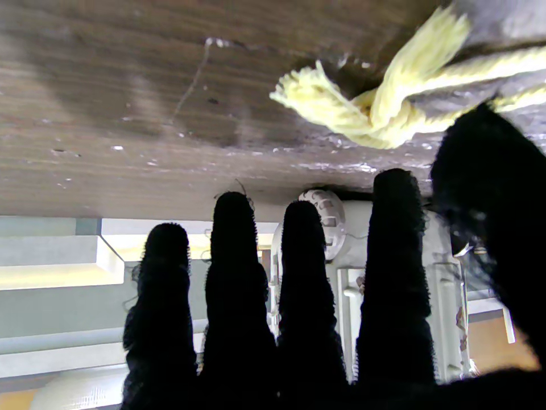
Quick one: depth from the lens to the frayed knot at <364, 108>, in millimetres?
97

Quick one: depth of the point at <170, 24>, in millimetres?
71

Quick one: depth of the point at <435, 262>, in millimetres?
305

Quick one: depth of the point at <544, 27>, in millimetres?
68

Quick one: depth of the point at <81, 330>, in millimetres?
413

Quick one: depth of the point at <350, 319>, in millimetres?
264

